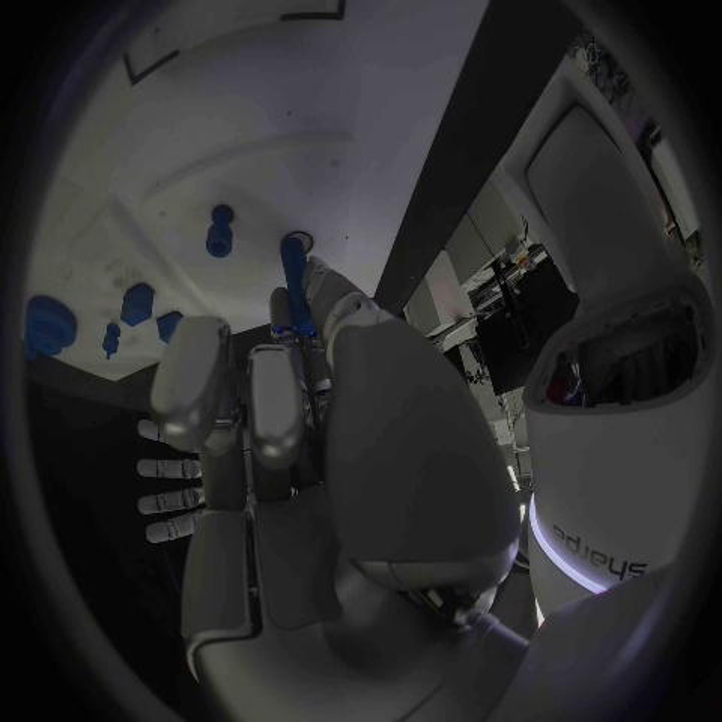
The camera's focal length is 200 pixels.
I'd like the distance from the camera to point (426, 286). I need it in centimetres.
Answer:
121.1 centimetres
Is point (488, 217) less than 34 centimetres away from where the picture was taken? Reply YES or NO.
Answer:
NO
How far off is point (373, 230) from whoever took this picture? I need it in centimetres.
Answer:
14.8 centimetres
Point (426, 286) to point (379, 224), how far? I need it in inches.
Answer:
46.7 inches
